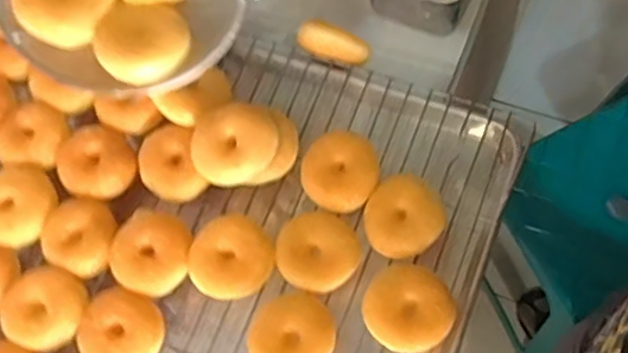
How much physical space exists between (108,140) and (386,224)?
0.880 ft

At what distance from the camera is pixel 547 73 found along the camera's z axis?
1.39 m

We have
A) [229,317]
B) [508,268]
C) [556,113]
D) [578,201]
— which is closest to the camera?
[229,317]

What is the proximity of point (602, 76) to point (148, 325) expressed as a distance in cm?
115.1

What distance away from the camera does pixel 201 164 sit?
1.915 feet

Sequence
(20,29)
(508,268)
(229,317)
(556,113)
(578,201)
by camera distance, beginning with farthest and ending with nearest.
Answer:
1. (556,113)
2. (508,268)
3. (578,201)
4. (229,317)
5. (20,29)

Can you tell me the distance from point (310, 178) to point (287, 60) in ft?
0.45

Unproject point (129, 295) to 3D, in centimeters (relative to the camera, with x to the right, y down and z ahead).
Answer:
(-15.3, 10.2, 58.4)

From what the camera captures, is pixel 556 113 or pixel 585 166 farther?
pixel 556 113

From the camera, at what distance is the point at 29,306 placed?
1.940 feet

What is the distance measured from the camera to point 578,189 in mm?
849

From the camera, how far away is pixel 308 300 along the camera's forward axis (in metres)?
0.56

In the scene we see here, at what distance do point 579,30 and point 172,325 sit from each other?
42.66 inches

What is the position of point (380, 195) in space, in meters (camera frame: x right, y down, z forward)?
(0.058, 0.016, 0.563)

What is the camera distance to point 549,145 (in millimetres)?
867

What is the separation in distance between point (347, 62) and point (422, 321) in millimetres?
254

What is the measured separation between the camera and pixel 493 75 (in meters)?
1.41

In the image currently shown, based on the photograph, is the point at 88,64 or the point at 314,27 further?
the point at 314,27

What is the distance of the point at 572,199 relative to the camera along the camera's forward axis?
850 millimetres

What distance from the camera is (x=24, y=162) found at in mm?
638

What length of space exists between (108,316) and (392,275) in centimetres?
23.8

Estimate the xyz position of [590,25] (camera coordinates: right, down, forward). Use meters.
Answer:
(0.574, -0.313, 1.325)

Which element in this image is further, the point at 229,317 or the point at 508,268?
the point at 508,268
